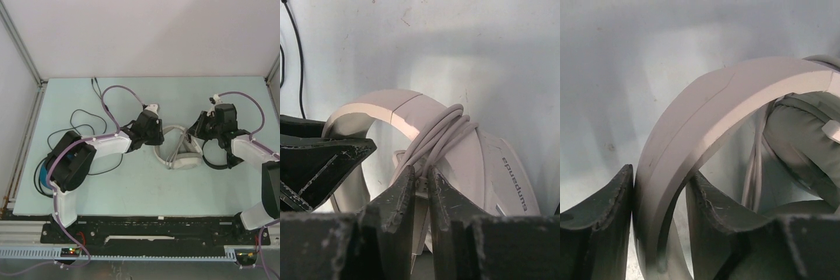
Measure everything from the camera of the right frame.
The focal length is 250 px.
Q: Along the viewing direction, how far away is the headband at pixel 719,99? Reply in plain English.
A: The distance from the camera to the headband at pixel 719,99 comes out to 0.104 meters.
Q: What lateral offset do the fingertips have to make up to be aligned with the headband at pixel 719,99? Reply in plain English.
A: Relative to the jaws, the side-to-side position of the headband at pixel 719,99 is 0.025 meters right.
